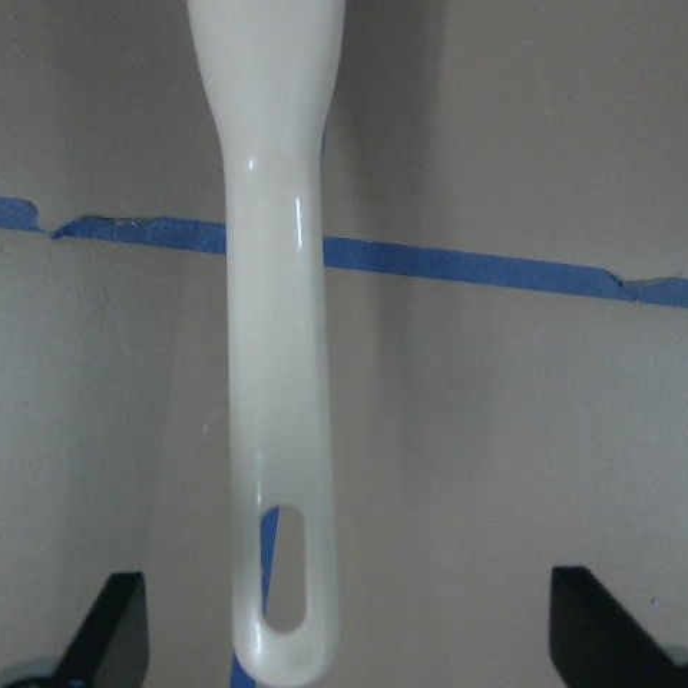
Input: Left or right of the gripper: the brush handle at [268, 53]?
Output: Left.
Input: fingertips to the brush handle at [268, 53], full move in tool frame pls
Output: Left 0.018 m, then up 0.127 m, then forward 0.006 m.
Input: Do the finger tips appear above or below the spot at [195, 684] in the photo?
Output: Above.
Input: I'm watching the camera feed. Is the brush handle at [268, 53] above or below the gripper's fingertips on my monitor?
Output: Above.
